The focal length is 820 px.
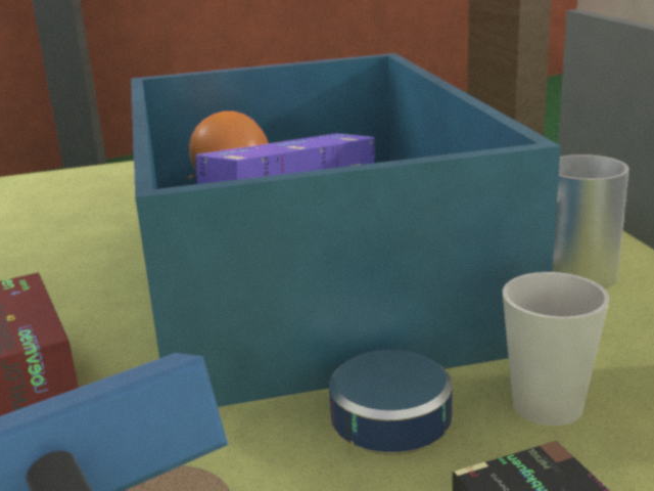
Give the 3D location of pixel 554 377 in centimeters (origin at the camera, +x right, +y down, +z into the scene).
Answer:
(15.1, 8.8, 54.6)

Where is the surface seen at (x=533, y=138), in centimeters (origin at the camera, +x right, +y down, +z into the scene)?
(15.3, -7.9, 60.8)

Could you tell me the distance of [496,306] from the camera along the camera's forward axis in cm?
62.8

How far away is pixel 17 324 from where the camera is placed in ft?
1.984

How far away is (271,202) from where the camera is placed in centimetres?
55.5

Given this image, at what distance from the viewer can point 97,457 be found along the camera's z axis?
199 mm

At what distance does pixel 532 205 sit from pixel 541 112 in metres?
1.694

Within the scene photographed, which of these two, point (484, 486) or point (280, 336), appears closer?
point (484, 486)

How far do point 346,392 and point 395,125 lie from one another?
458 millimetres

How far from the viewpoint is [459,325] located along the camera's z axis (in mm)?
627

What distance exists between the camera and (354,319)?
60.4cm

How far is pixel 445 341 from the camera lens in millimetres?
629

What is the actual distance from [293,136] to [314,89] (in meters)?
0.059

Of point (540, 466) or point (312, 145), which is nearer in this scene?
point (540, 466)

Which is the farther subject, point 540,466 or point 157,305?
point 157,305

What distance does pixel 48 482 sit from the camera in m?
0.184

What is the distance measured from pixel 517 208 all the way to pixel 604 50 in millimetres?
715
